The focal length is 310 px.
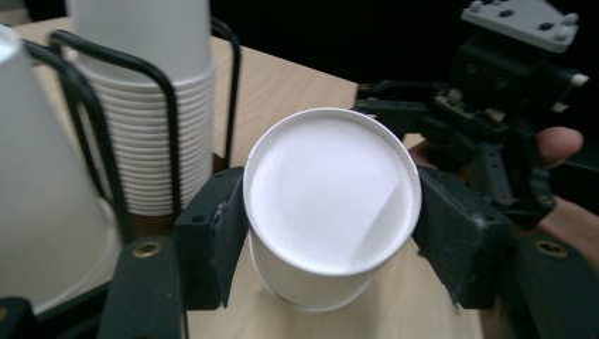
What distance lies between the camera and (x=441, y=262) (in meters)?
0.081

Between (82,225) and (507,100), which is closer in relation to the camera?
(82,225)

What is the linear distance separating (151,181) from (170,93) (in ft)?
0.239

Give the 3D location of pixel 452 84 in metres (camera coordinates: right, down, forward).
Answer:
(0.097, -0.055, 0.194)

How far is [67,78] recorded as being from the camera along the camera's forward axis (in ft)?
0.357

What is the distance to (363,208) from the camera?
0.294ft

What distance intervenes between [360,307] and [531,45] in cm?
18.4

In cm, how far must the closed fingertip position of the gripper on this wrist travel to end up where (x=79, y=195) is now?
9.8

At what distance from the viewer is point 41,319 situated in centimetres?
5.8

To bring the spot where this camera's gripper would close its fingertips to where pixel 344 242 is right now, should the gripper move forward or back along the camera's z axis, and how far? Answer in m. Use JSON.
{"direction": "back", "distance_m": 0.027}

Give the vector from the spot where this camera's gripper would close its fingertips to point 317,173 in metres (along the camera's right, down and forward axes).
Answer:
(-0.004, -0.007, -0.021)

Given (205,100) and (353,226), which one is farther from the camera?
(205,100)

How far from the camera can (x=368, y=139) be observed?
9.6 centimetres

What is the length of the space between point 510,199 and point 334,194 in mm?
111

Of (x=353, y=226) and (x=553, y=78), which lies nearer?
(x=353, y=226)

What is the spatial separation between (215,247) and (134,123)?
12.3 centimetres

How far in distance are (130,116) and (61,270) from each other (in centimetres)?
7.9

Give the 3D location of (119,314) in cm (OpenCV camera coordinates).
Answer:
(-3.0, 2.4, 5.0)

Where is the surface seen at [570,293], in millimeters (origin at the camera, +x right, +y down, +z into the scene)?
(46, 21, 52)

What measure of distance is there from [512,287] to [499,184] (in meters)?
0.108

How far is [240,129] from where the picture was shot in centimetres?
33.3

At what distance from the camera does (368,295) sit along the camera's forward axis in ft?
0.702

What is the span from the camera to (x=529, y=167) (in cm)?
16.2

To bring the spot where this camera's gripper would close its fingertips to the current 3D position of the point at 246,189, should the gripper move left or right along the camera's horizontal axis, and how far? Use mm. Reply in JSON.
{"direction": "left", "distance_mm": 25}

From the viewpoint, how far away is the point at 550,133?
0.173m

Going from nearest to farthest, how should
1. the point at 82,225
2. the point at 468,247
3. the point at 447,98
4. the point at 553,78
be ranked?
the point at 468,247
the point at 82,225
the point at 553,78
the point at 447,98

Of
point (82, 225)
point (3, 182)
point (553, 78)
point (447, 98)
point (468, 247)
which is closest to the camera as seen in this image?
point (468, 247)
